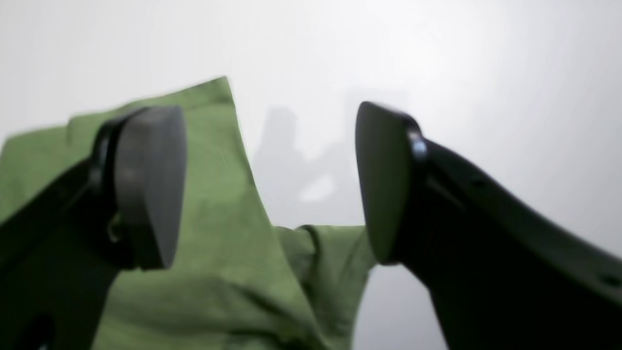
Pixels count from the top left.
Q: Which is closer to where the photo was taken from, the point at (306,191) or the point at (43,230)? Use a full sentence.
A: Between the point at (306,191) and the point at (43,230), the one closer to the camera is the point at (43,230).
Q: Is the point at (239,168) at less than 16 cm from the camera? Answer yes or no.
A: no
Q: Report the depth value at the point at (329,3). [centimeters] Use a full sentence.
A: The point at (329,3) lies at roughly 26.2 cm from the camera.
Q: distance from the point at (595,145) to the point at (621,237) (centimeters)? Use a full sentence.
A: The straight-line distance between the point at (595,145) and the point at (621,237) is 6.1 cm.
